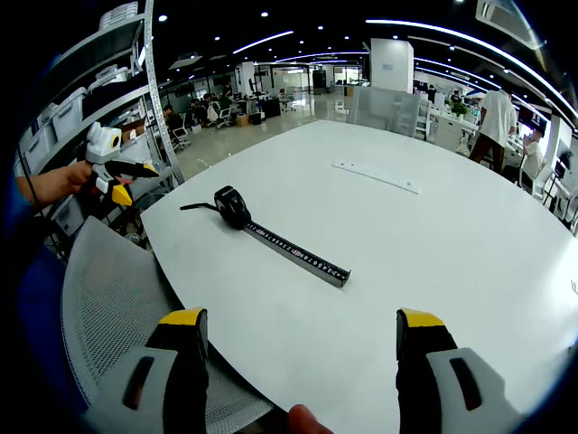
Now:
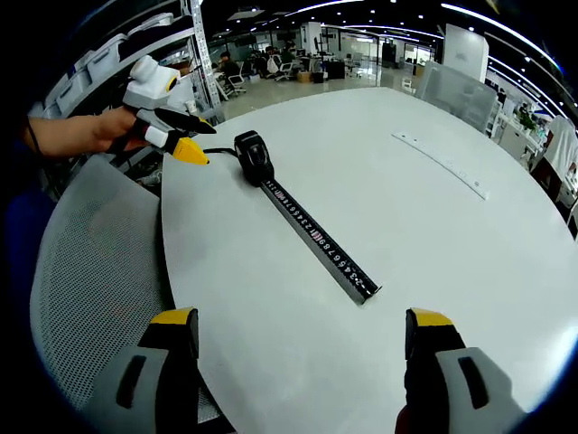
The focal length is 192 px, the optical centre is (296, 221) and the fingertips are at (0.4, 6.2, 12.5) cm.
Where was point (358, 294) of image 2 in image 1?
[337, 280]
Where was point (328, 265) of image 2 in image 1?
[310, 269]
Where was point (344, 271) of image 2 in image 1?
[323, 269]
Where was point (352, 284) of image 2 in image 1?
[331, 275]
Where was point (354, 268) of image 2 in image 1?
[329, 265]
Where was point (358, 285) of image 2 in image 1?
[334, 275]
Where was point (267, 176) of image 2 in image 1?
[246, 220]
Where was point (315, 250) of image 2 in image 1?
[298, 262]
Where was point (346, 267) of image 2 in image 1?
[323, 266]
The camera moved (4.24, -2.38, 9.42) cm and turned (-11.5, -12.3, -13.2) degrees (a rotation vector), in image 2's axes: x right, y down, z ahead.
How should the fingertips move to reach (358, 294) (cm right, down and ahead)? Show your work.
In image 1: (337, 280)
Lens distortion: small
Without the rotation = (337, 280) rotated by (11.5, 12.3, 13.2) degrees = (369, 255)
Parallax in y = 255 - 294 = -39 px
Pixels from centre = 255 - 221 = 34 px
Depth = (focal length * move down - pixels from centre * move ahead) / parallax = (192 * (-2.38) - 34 * 9.42) / (-39) = (-456.96 - 320.28) / (-39) = -777.24 / (-39) = 19.9 cm
Right of the camera: about 7.0 cm
Down from the camera: about 8.2 cm
From the fingertips = (right, down, depth) - fingertips = (7.0, 8.2, 19.9) - (0.4, 6.2, 12.5) = (6.6, 2.0, 7.4) cm
If I closed now, would that point be between the fingertips? no
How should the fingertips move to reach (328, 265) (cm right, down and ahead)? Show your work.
In image 1: (310, 269)
Lens distortion: small
Without the rotation = (310, 269) rotated by (11.5, 12.3, 13.2) degrees = (344, 237)
Parallax in y = 237 - 265 = -28 px
Pixels from centre = 237 - 221 = 16 px
Depth = (focal length * move down - pixels from centre * move ahead) / parallax = (192 * (-2.38) - 16 * 9.42) / (-28) = (-456.96 - 150.72) / (-28) = -607.68 / (-28) = 21.7 cm
Right of the camera = (x - centre x) * depth / focal length = (328 - 296) * 21.7 / 192 = 3.6 cm
Down from the camera = (y - centre y) * depth / focal length = (265 - 221) * 21.7 / 192 = 5.0 cm
From the fingertips = (right, down, depth) - fingertips = (3.6, 5.0, 21.7) - (0.4, 6.2, 12.5) = (3.2, -1.2, 9.2) cm
If I closed now, would that point be between the fingertips? no
